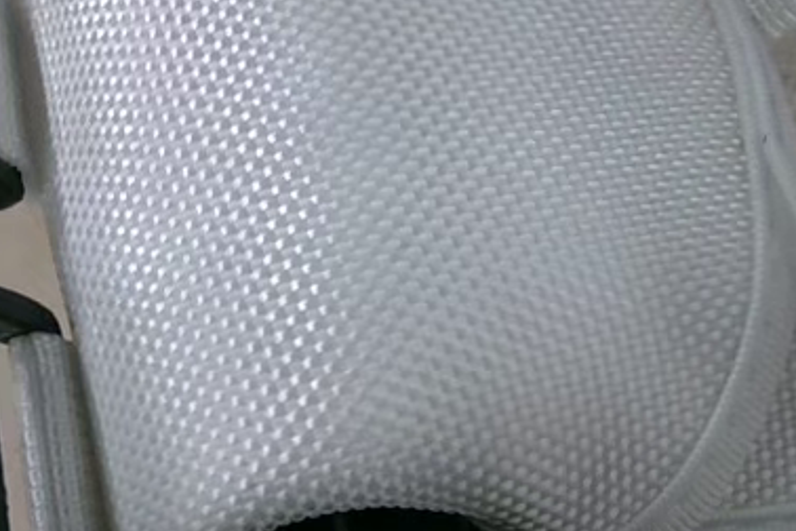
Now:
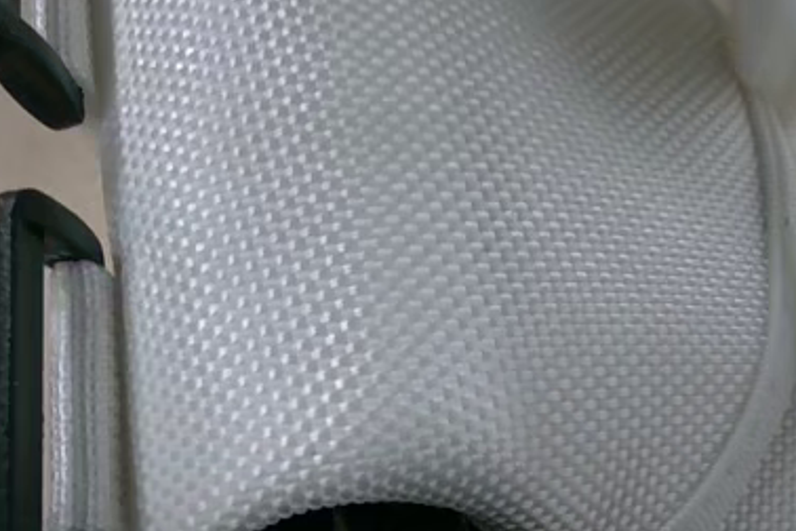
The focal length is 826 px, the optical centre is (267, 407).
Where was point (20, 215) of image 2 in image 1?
out of view
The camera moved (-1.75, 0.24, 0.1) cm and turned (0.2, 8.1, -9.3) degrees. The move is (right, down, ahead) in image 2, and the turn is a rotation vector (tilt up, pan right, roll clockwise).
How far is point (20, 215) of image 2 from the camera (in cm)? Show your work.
Same point in image 1: out of view, so can't triangulate
Depth ≈ 7.2 cm
